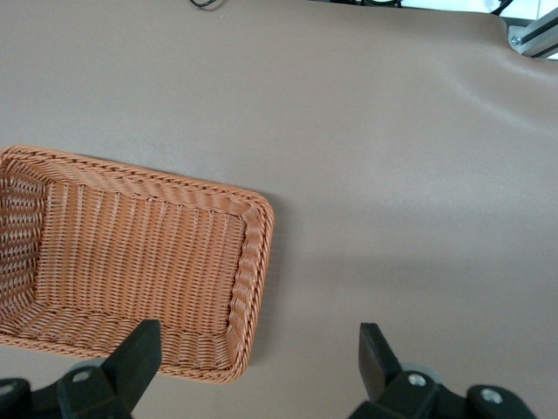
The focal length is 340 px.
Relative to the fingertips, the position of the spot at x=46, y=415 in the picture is lower.
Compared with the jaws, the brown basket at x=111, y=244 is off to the left.
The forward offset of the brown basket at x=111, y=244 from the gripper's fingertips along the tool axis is 30.0 centimetres.
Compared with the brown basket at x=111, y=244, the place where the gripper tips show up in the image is lower.
